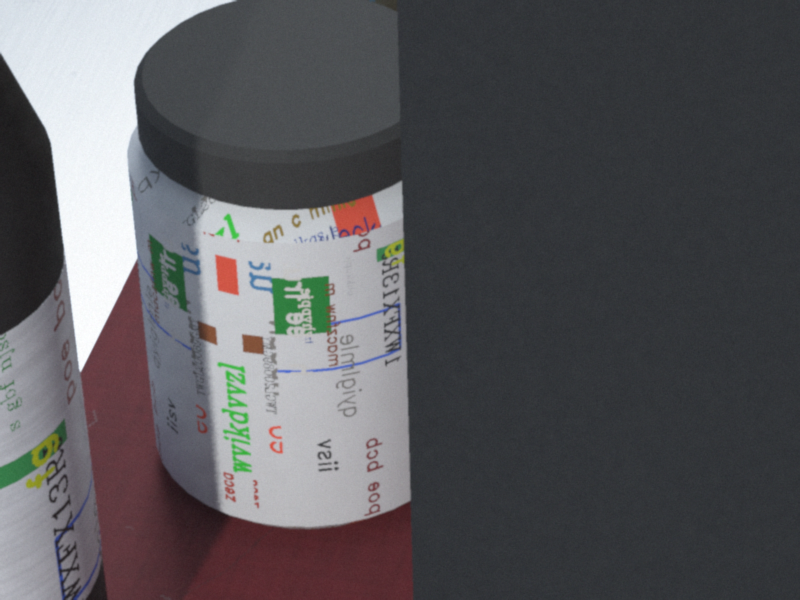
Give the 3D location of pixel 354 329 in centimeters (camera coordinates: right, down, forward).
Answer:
(-1.0, 0.6, 55.6)

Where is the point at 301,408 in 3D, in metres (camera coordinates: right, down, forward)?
(-0.022, 0.024, 0.566)

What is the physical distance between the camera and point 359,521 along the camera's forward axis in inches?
23.46

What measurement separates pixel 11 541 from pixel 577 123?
0.714 ft

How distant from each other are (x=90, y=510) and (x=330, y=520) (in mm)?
85

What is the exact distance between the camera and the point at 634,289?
1.003 feet

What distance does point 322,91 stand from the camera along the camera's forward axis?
0.55 metres

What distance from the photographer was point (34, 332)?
1.555ft

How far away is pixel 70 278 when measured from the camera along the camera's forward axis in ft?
2.22

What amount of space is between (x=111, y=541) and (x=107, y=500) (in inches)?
0.57

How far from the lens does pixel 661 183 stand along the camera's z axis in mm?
291

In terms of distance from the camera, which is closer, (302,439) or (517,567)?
(517,567)

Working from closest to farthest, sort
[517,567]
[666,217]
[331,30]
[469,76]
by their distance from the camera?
1. [666,217]
2. [469,76]
3. [517,567]
4. [331,30]

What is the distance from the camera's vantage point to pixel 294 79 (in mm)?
553

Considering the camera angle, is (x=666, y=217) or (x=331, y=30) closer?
(x=666, y=217)

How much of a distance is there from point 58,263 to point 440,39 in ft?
0.50

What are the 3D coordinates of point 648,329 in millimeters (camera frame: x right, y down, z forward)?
(29, 3, 305)

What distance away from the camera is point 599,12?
295mm

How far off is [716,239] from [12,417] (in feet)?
0.74

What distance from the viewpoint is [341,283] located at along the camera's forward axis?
54.7 centimetres

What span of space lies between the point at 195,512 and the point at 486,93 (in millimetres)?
282

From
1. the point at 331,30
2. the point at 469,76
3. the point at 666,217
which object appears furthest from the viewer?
the point at 331,30
